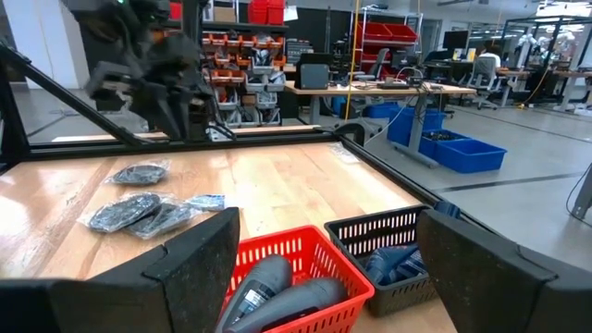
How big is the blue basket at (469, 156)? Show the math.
Physical span: about 63.1 cm
Opposite edges: (435, 155), (503, 155)
Span in the image = 503 - 435 = 68 px
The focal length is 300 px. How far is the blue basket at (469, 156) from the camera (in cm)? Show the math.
Depth = focal length * physical span / span in the image = 300 * 63.1 / 68 = 278.4 cm
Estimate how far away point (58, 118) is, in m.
3.619
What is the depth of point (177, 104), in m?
0.432
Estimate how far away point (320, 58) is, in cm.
226.5
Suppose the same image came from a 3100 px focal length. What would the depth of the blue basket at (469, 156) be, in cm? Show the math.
Depth = focal length * physical span / span in the image = 3100 * 63.1 / 68 = 2876.6 cm
